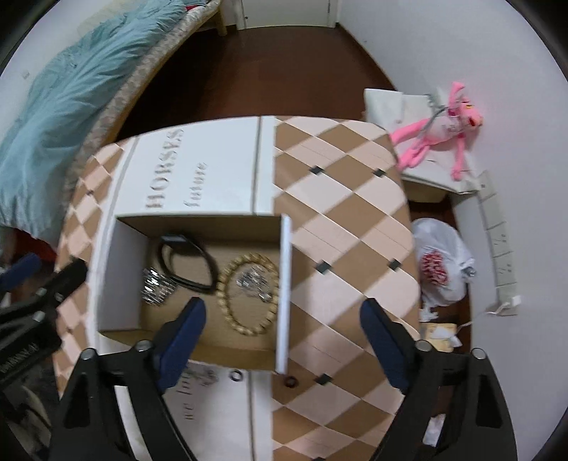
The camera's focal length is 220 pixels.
Q: Tell me how far into the scene pixel x=373, y=249 sits, measured from the camera. Reply in plain English.
A: The distance from the camera to pixel x=373, y=249 is 0.228 m.
Q: Find the distance between pixel x=412, y=153 and the camera. Reply in plain English.
A: Along the camera's viewing axis, pixel x=412, y=153 is 0.543 m out.
Q: I'd like the distance from the camera to pixel x=314, y=299. Reply in plain English.
A: Along the camera's viewing axis, pixel x=314, y=299 is 0.215 m out.
Q: How far does pixel x=189, y=394 lie from the point of view of this shot? Reply in plain English.
A: In this image, the depth of pixel x=189, y=394 is roughly 0.184 m.
Q: Taking pixel x=186, y=404 as the closer one, how much farther is pixel x=231, y=132? Reply in plain English.
A: The camera's distance to pixel x=231, y=132 is greater than its distance to pixel x=186, y=404 by 0.104 m.
Q: Say whether pixel x=226, y=381 is located less than 0.3 m from the camera that shot this.
A: Yes.
